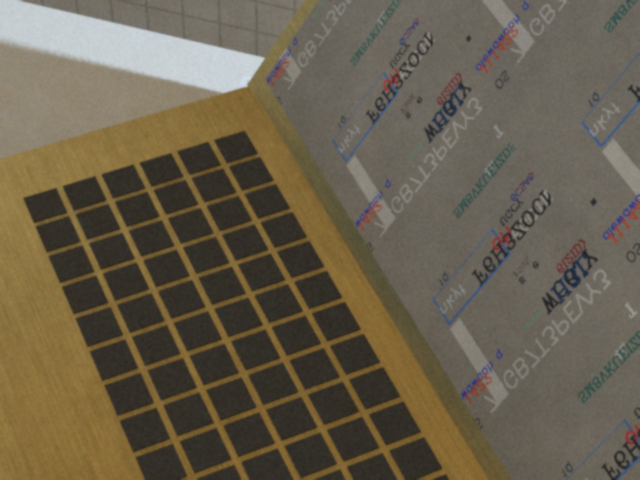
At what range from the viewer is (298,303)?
24.92 inches

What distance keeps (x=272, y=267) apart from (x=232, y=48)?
52.3 centimetres

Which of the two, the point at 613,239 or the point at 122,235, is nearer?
the point at 613,239

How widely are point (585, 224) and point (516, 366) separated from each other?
64mm

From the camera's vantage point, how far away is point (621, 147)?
55.0 centimetres

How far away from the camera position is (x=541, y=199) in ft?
1.888

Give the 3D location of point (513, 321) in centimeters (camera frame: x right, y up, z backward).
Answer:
(7.7, -3.3, -57.9)

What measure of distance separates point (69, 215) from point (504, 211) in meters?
0.204

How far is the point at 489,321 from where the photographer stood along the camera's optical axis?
23.15 inches

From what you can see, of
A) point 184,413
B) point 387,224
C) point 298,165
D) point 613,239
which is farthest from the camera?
point 298,165

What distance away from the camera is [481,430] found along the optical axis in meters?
0.584

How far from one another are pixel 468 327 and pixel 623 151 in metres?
0.100

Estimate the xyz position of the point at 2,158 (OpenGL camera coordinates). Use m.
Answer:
(-0.151, 0.039, -0.685)

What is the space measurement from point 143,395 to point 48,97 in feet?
0.653

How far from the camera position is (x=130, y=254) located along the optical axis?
2.127 feet

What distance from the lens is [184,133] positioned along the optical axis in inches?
27.53

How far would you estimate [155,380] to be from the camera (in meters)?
0.605

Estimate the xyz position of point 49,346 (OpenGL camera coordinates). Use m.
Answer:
(-0.115, -0.045, -0.616)

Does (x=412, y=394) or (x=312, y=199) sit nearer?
(x=412, y=394)

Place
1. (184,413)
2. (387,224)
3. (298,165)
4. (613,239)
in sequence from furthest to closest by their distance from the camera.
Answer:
(298,165), (387,224), (184,413), (613,239)

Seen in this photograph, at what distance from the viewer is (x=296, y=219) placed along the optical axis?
2.180ft

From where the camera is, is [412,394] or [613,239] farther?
[412,394]

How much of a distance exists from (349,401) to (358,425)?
12mm
